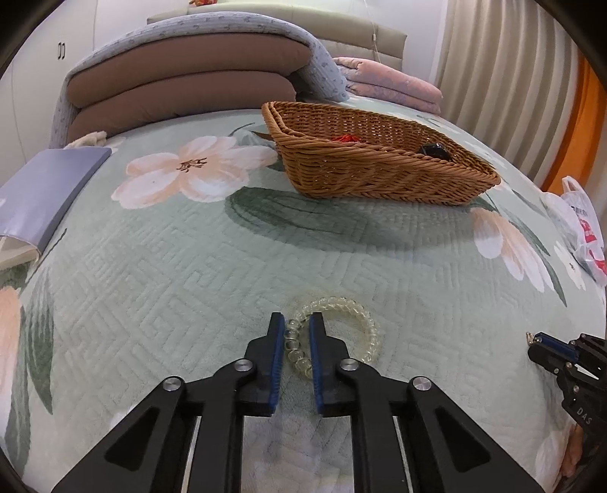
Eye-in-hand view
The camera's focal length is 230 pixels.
closest between the wicker basket at (379, 167) and the green floral quilt at (159, 266):
the green floral quilt
closest between the spot at pixel (187, 92) and the spot at pixel (268, 148):
the spot at pixel (268, 148)
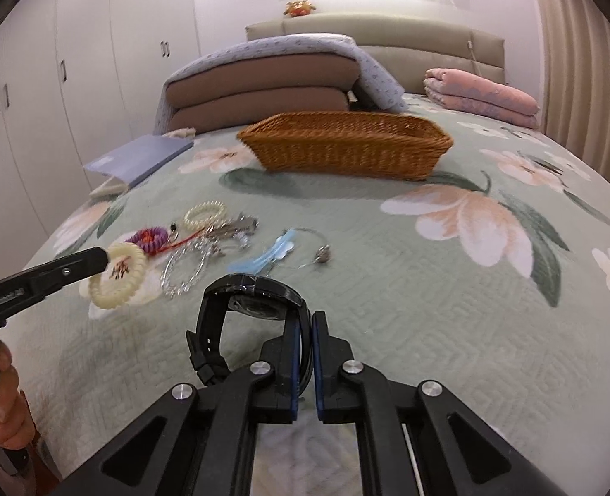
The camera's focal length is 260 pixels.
closest between the wicker basket at (347, 151) and the black watch at (257, 296):
the black watch
closest between the floral green bedspread at (430, 308) and the pink blanket at (480, 96):
the floral green bedspread
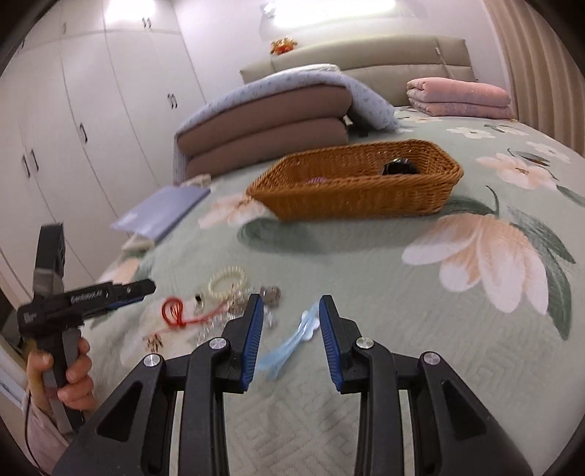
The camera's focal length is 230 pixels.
closest between the spot at pixel (240, 398) and the pink blanket at (457, 97):
the spot at pixel (240, 398)
closest between the light blue hair clip at (293, 341) and the brown wicker basket at (351, 187):
the light blue hair clip
